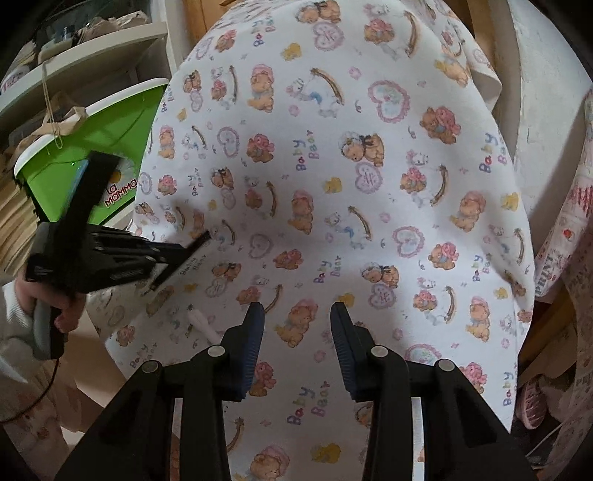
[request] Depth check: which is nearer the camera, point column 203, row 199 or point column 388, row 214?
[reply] point column 388, row 214
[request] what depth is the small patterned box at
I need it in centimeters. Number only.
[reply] not found
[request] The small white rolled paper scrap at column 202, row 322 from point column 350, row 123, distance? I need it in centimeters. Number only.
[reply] 22.8
